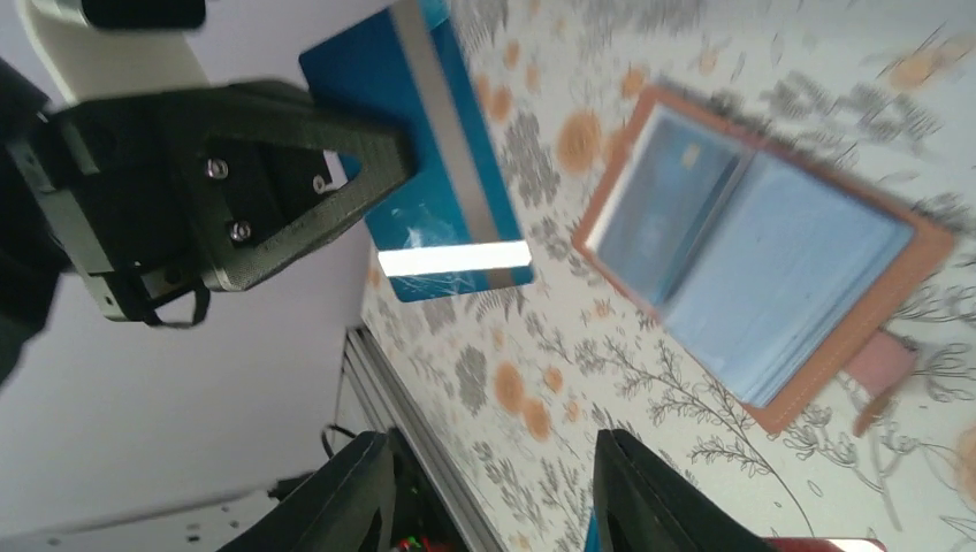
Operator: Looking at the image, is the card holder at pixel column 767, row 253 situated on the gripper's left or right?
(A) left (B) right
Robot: B
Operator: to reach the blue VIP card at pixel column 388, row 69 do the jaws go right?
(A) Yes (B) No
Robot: B
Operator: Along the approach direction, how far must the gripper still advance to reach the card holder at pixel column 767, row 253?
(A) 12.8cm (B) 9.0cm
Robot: A
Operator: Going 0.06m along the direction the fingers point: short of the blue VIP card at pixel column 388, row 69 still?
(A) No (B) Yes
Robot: B
